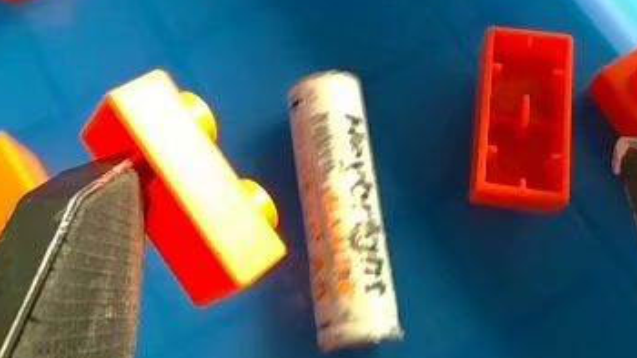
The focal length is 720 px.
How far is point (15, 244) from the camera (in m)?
0.07
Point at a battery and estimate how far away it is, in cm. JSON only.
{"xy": [355, 306], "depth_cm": 11.6}
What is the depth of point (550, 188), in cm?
12.4
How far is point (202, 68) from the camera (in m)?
0.15
